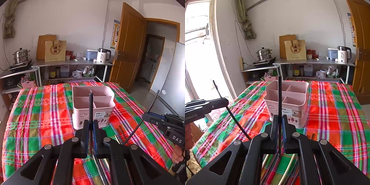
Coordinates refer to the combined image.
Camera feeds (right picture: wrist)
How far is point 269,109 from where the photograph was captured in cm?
32.2

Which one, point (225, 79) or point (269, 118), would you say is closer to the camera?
point (269, 118)

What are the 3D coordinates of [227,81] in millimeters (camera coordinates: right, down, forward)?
(-846, -197, 1318)

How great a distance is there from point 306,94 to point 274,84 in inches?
5.74

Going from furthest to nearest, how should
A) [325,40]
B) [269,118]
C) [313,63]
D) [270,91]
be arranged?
[325,40]
[313,63]
[269,118]
[270,91]

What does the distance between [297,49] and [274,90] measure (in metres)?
1.11

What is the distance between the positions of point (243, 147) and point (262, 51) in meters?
1.47

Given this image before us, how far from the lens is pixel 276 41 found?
57.04 inches

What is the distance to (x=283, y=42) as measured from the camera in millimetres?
1390

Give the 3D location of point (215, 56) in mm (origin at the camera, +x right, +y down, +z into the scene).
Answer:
(-1000, -588, 1069)

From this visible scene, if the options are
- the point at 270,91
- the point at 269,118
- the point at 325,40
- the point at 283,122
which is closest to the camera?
the point at 283,122

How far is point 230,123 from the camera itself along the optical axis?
366 millimetres

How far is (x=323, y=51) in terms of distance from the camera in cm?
124.2

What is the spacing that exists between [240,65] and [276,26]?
993 millimetres

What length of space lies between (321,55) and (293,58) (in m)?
0.49

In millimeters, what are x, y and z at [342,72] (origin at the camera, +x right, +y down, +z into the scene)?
(1116, -359, 1187)

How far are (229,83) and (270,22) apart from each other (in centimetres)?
135.1

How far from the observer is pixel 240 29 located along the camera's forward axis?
4.028ft

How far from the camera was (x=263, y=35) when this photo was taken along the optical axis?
1.45 meters

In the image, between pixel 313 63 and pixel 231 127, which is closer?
pixel 231 127

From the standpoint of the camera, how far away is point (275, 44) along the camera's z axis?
148.6 cm

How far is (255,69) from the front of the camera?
1.34 metres

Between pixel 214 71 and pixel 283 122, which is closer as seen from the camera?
pixel 283 122
